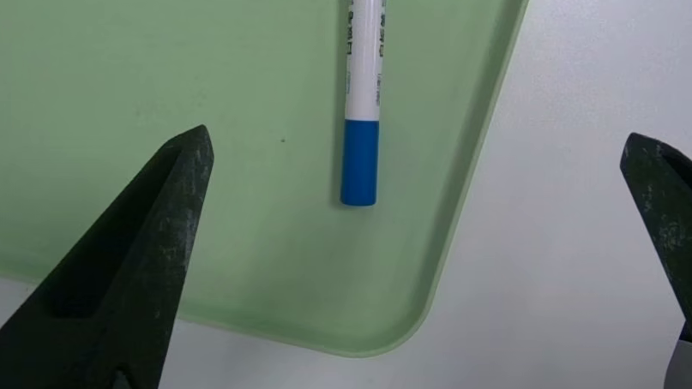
**distance from camera to the surface at x=318, y=22, in mm? Reply in plain English.**
In camera coordinates, the surface at x=318, y=22 has a depth of 246 millimeters.

**The surface at x=273, y=90 nearer to the lens than the surface at x=24, y=309?**
nope

**How far is the surface at x=383, y=191 from me, looking through this camera, in mm? Reply in plain English.**
The z-distance from the camera to the surface at x=383, y=191 is 262 millimeters.

**Estimate how far from the lens the surface at x=123, y=125 is. (in mm) Reply in plain English.**
Looking through the camera, the surface at x=123, y=125 is about 252 millimeters away.

